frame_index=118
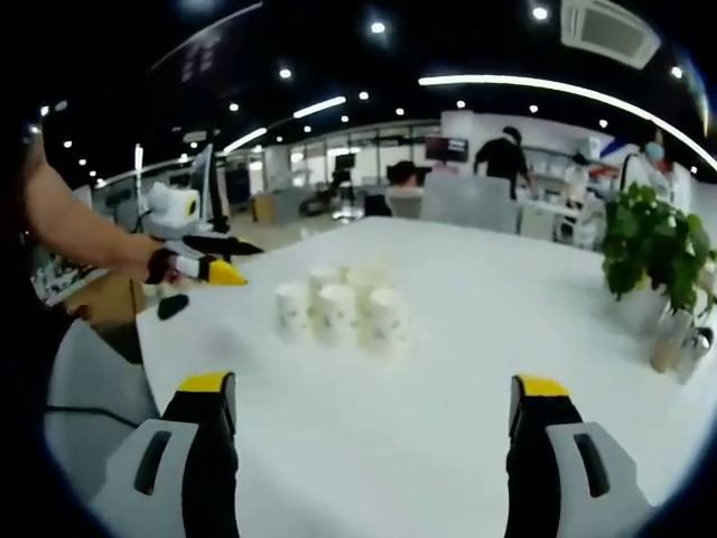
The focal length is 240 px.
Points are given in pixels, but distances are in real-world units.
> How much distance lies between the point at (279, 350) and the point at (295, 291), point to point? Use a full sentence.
The actual distance between the point at (279, 350) and the point at (295, 291) is close to 10 cm.
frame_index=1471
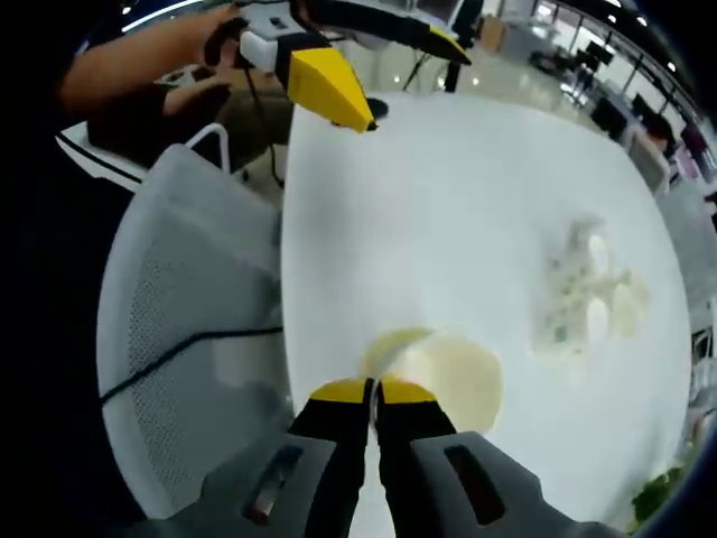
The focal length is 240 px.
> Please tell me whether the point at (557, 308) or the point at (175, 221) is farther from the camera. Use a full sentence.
Of the point at (557, 308) and the point at (175, 221), the one with the larger depth is the point at (557, 308).
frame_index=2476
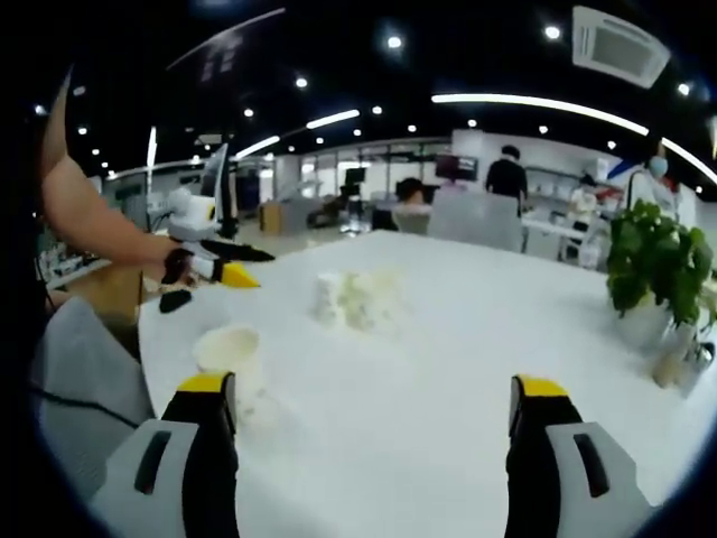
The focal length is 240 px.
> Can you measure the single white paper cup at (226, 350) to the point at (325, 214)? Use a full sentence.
Going straight from the single white paper cup at (226, 350) to the point at (325, 214) covers 573 cm.
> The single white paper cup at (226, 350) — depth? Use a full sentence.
The camera's distance to the single white paper cup at (226, 350) comes out to 19 cm.
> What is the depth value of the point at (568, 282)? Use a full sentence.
The point at (568, 282) has a depth from the camera of 60 cm.
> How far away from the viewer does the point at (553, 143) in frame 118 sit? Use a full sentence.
The point at (553, 143) in frame 118 has a depth from the camera of 303 cm.
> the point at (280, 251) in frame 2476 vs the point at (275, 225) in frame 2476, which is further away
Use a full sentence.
Of the point at (280, 251) in frame 2476 and the point at (275, 225) in frame 2476, the one farther from the camera is the point at (275, 225) in frame 2476.
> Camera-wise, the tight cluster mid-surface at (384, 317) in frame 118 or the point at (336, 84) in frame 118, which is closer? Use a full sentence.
In the comparison between the tight cluster mid-surface at (384, 317) in frame 118 and the point at (336, 84) in frame 118, the closer to the camera is the tight cluster mid-surface at (384, 317) in frame 118.
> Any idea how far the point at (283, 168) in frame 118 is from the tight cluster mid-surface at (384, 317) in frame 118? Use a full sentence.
The point at (283, 168) in frame 118 and the tight cluster mid-surface at (384, 317) in frame 118 sit about 574 cm from each other.
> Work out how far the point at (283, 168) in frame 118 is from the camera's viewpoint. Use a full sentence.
The camera sees the point at (283, 168) in frame 118 at a depth of 501 cm.
